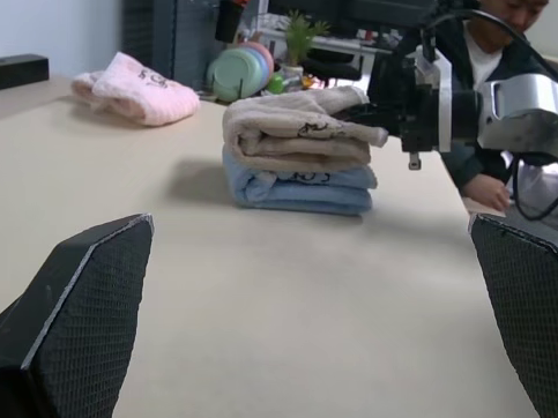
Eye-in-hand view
Tell me how far into the scene the surface at (243, 375) sits, measured from the camera. No need to be exact.
=> Approx. 10 in
Tell me how far into the scene the surface at (439, 87) sits, measured from the camera. No need to be exact.
=> Approx. 16 in
Tell me how far into the scene the surface at (262, 223) sits, measured from the camera. No need to be exact.
=> Approx. 16 in
Tell me how far into the scene the surface at (501, 206) sits, measured from the camera. No need to be exact.
=> Approx. 46 in
Tell me how far into the scene the surface at (417, 81) sits, measured from the camera. No need to be exact.
=> Approx. 16 in
Tell me how far into the scene the surface at (339, 386) sits, measured from the camera. No need to be exact.
=> Approx. 10 in
Does the surface at (528, 269) fall at a range of less than 2 in from the camera?
=> No
